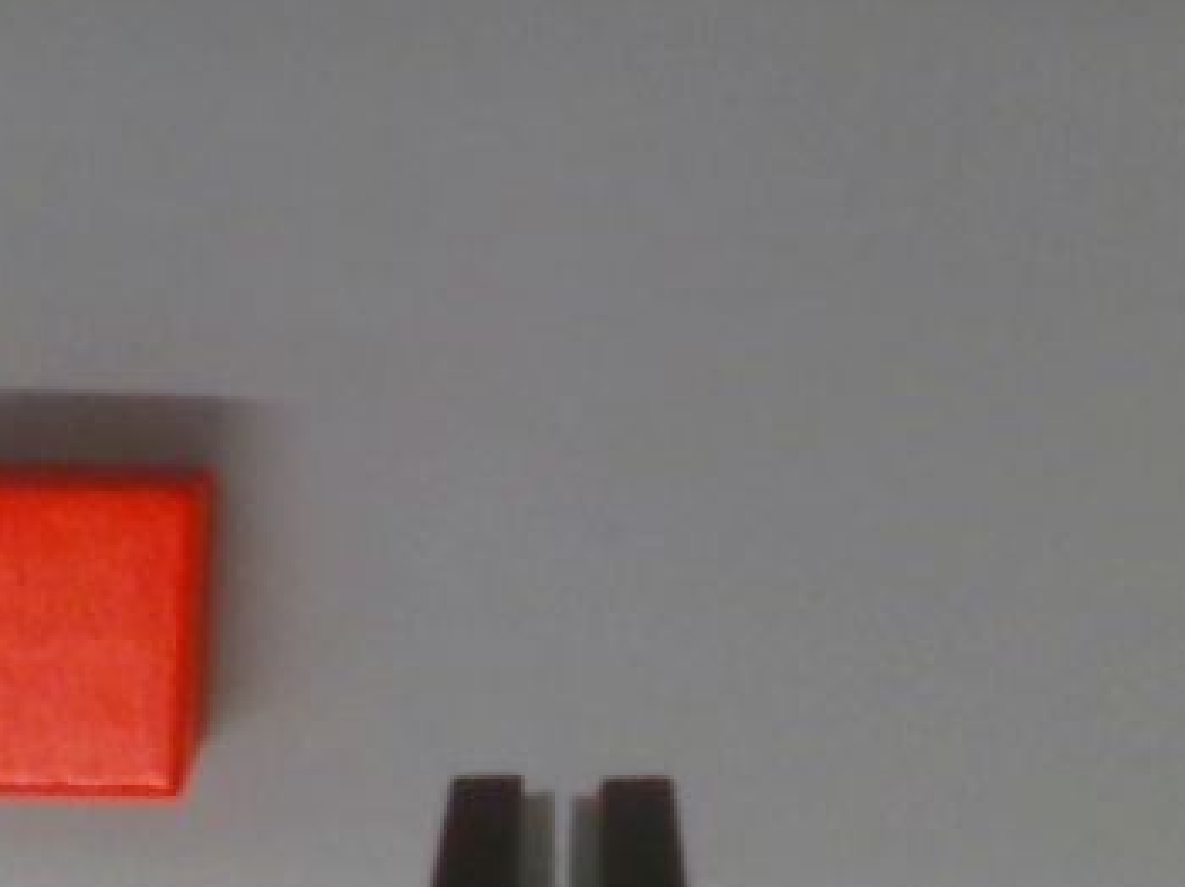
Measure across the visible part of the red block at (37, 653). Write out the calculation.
True size ≈ 4.4 cm
Edge pixels: (32, 790), (45, 468)
Size in the image = √((45 - 32)² + (790 - 468)²) = 322 px
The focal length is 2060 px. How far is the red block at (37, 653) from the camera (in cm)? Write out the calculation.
Depth = focal length · true size / size in the image = 2060 · 4.4 / 322 = 28.1 cm
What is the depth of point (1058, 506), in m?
0.318
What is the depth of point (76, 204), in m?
0.312
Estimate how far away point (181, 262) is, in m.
0.312
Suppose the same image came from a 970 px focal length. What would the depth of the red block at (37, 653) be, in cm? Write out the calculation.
Depth = focal length · true size / size in the image = 970 · 4.4 / 322 = 13.3 cm
